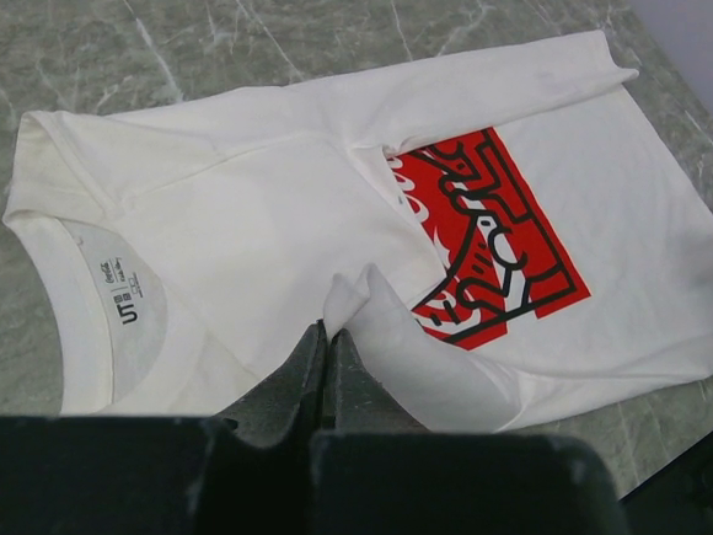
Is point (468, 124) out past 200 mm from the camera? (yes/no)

Yes.

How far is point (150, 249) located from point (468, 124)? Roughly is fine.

Somewhere around 324 mm.

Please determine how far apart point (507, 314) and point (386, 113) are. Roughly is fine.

roughly 216 mm

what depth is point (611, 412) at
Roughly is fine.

Its depth is about 405 mm.

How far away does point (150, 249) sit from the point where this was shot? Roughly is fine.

Somewhere near 345 mm.

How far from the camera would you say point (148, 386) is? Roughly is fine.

Roughly 311 mm from the viewpoint.

